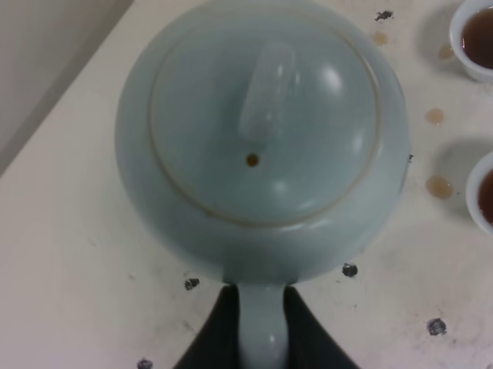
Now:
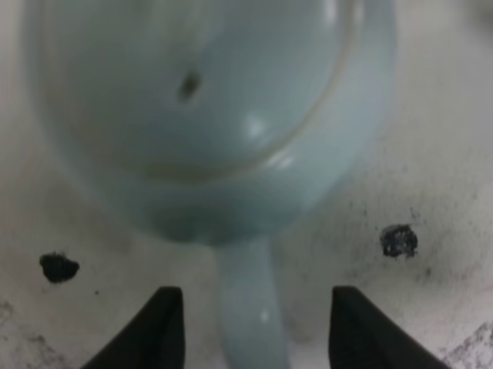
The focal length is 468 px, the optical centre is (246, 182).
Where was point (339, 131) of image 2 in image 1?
[395, 276]
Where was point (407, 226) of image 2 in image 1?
[440, 318]
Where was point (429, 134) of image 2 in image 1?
[440, 272]
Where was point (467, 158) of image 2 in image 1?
[462, 281]
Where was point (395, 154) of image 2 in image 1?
[426, 283]
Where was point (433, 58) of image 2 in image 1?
[433, 235]
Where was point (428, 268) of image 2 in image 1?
[455, 339]
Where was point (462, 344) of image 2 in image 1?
out of view
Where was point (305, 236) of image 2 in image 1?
[390, 330]
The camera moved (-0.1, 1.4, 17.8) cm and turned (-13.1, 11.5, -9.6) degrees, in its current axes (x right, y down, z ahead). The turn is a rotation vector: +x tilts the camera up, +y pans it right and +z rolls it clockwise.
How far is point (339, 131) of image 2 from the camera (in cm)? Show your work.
In image 1: (395, 276)
Lens distortion: small
With the camera's turn undone = (395, 276) rotated by (13.1, -11.5, 9.6) degrees = (287, 181)
Disparity in x = 287 − 339 = -52 px
Pixels from centre = 287 − 246 = 41 px
Depth = (focal length × move right − pixels from centre × move ahead) ÷ disparity = (468 × (-0.1) − 41 × 17.8) ÷ (-52) = (-46.8 − 729.8) ÷ (-52) = -776.6 ÷ (-52) = 14.9 cm
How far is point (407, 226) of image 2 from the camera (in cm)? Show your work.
In image 1: (440, 318)
Lens distortion: small
With the camera's turn undone = (440, 318) rotated by (13.1, -11.5, 9.6) degrees = (317, 223)
Disparity in x = 317 − 407 = -90 px
Pixels from centre = 317 − 246 = 71 px
Depth = (focal length × move right − pixels from centre × move ahead) ÷ disparity = (468 × (-0.1) − 71 × 17.8) ÷ (-90) = (-46.8 − 1263.8) ÷ (-90) = -1310.6 ÷ (-90) = 14.6 cm
